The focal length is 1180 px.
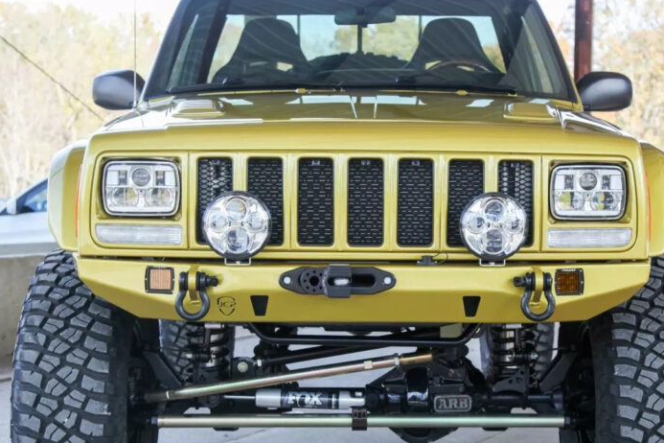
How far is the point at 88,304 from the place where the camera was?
378 cm

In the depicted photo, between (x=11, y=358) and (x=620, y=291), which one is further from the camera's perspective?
(x=11, y=358)

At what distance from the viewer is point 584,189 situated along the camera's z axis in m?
3.46

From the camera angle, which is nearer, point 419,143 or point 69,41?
point 419,143

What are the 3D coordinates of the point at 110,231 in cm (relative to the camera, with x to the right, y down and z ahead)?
(-65, 3, 348)

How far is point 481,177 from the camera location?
11.3 ft

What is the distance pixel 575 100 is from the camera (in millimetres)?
4684

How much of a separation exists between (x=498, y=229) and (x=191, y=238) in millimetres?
890

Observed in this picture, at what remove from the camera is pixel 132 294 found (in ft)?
11.3

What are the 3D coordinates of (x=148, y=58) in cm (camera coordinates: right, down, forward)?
(-820, -728, 5334)

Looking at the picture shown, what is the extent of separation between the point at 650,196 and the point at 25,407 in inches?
79.7

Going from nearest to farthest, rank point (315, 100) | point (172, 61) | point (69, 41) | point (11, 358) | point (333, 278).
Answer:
point (333, 278), point (315, 100), point (172, 61), point (11, 358), point (69, 41)

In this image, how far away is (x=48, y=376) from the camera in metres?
3.67

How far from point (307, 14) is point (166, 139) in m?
1.60

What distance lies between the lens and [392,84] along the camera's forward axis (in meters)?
4.41

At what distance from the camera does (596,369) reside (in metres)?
3.75

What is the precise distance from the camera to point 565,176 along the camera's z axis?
3.46 m

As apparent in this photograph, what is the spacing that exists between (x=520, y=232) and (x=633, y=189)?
369 mm

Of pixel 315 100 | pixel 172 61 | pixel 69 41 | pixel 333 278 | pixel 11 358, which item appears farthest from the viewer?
pixel 69 41

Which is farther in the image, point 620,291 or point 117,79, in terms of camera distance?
point 117,79

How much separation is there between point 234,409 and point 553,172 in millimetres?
1395

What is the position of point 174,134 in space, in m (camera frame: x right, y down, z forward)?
(-0.46, -0.25, 3.47)

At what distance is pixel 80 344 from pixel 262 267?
703 millimetres
